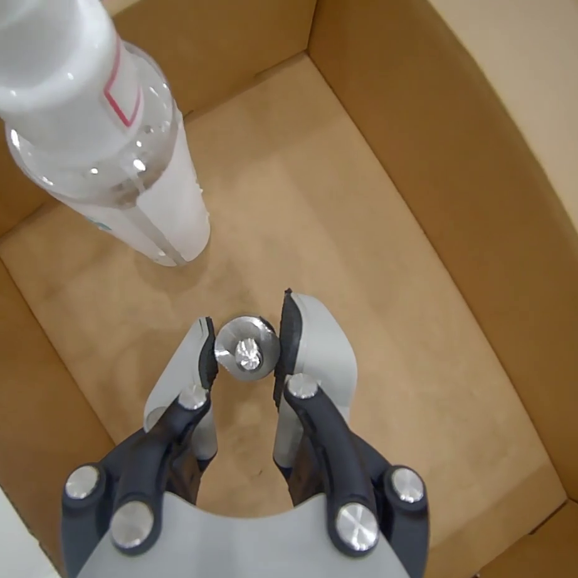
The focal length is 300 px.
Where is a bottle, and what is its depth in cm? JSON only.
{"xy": [91, 116], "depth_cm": 5.4}
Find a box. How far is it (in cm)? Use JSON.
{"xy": [456, 173], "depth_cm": 12.6}
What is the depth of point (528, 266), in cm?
12.0
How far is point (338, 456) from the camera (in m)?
0.070
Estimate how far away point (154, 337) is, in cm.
15.6
